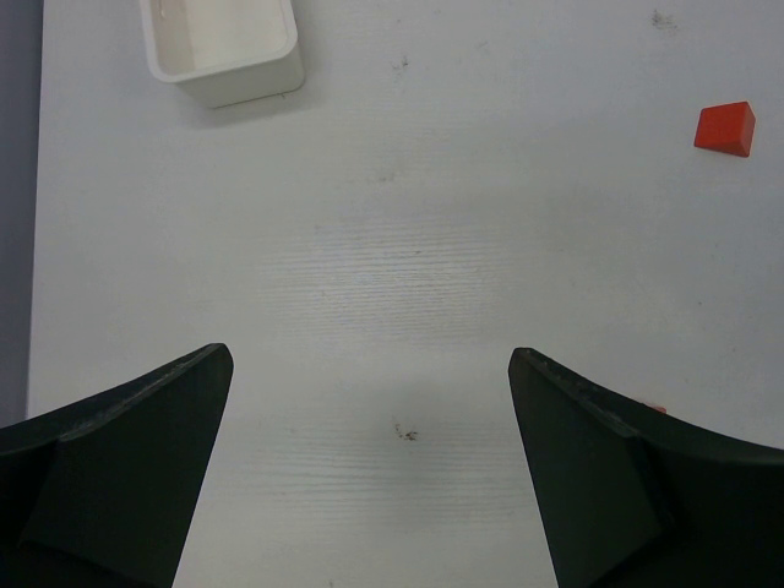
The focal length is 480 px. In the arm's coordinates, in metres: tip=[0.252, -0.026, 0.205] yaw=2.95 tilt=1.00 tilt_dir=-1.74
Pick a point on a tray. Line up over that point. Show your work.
Tray: at (224, 49)
Spot straight below the gripper: (389, 358)
Offset right in the image ~ -0.130 m
Offset up in the image ~ 0.238 m
Image right, in the arm's axes = (cos(yaw), sin(yaw)) = (cos(2.95), sin(2.95)) = (-0.982, 0.190)
Image up, in the arm's axes = (-sin(yaw), cos(yaw)) = (-0.190, -0.982)
Move = offset right * image right + offset up * image up = -0.130 * (-0.982, 0.190) + 0.238 * (-0.190, -0.982) = (0.082, -0.258) m
Target = tip + move = (0.252, -0.026) + (0.082, -0.258) = (0.334, -0.284) m
Distance to move = sqrt(0.082**2 + (-0.258)**2) = 0.271 m
Lined up before moving (within 0.02 m)? 0.271 >= 0.02, so no
